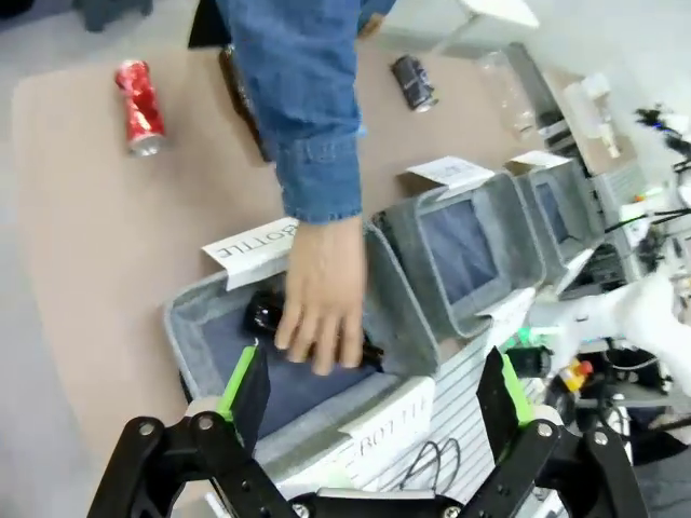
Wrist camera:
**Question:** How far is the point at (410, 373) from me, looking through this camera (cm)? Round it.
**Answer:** Roughly 52 cm.

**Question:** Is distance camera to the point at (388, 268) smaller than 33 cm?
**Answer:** No.

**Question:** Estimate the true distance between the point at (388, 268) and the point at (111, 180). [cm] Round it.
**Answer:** Roughly 38 cm.

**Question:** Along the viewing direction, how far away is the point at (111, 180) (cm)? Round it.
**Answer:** Roughly 43 cm.

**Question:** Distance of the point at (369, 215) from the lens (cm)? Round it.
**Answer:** Roughly 62 cm.

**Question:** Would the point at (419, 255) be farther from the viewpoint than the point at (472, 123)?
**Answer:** No.

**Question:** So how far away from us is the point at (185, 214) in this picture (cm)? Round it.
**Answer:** Roughly 47 cm.

